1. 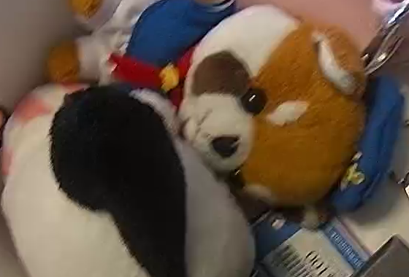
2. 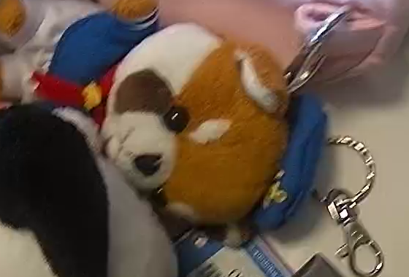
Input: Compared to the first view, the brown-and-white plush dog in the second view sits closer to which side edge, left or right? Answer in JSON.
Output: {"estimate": "left"}
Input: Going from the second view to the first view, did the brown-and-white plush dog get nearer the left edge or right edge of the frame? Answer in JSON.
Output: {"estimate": "right edge"}
